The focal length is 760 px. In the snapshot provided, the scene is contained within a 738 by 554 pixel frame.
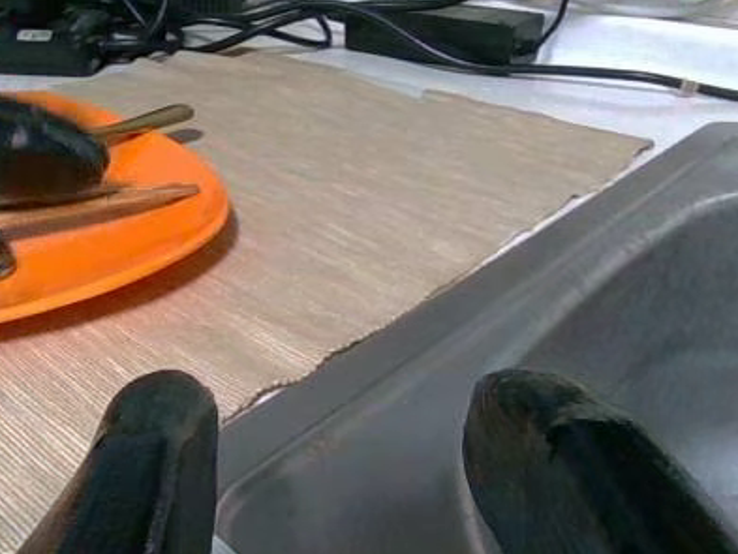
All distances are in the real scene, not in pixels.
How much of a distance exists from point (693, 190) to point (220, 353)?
0.254 meters

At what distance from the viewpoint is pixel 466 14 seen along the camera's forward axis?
55.8 centimetres

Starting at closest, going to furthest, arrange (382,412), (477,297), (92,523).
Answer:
(92,523), (382,412), (477,297)

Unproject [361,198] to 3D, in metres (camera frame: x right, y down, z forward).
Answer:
(-0.004, -0.035, 0.341)

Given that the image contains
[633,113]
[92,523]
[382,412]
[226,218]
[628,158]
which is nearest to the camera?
[92,523]

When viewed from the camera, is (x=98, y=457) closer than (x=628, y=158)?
Yes

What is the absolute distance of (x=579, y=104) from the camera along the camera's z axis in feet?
1.604

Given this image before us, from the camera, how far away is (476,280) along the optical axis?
0.915ft

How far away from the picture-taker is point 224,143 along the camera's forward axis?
396mm

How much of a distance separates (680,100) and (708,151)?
98 millimetres

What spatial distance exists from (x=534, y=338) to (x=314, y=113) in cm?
24.0

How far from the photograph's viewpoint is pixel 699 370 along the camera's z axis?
40.7cm

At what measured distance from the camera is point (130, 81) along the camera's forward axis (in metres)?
0.507

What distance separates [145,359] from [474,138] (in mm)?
257

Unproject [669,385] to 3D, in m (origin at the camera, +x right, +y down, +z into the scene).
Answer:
(0.155, 0.057, 0.400)

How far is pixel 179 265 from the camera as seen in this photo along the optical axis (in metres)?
0.273

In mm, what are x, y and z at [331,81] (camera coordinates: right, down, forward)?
(-26, -131, 511)

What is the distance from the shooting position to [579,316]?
289mm

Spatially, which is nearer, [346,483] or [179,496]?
[179,496]

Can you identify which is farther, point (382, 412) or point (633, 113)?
point (633, 113)

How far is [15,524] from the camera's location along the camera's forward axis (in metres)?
0.159

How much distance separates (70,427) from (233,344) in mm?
60

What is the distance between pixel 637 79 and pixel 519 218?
0.767 feet
